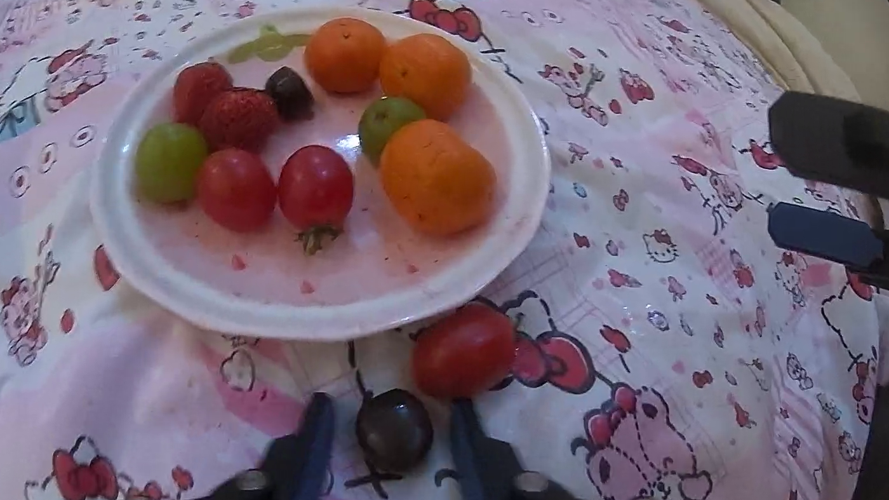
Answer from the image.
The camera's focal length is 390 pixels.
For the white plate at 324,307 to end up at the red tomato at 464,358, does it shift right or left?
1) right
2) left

1) right

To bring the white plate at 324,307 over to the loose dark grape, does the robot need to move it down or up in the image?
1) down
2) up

1) down

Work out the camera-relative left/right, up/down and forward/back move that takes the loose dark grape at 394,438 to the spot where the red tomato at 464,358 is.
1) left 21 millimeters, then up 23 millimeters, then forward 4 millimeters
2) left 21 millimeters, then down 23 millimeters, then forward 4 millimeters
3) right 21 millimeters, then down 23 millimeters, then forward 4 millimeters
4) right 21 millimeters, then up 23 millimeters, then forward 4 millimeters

4) right 21 millimeters, then up 23 millimeters, then forward 4 millimeters

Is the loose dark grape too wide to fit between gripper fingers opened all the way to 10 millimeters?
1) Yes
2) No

1) Yes

